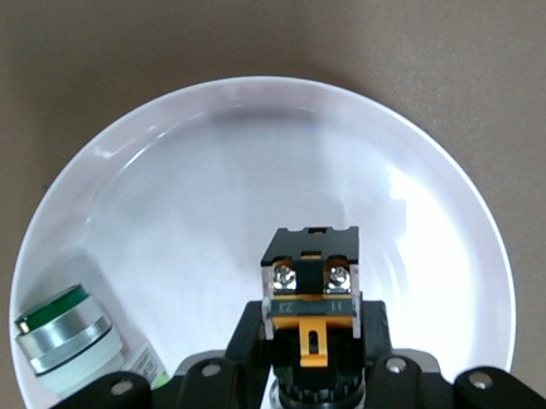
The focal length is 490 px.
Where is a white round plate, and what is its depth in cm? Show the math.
Location: (163, 216)
Opposite edges: (33, 219), (497, 232)
Size in the image = √((497 - 33)² + (232 - 219)²) = 464 px
Physical size ≈ 16.9 cm
Distance = focal length × physical size / size in the image = 490 × 16.9 / 464 = 17.8 cm
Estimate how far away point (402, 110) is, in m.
0.192
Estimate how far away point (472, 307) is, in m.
0.193
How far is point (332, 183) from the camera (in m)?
0.190
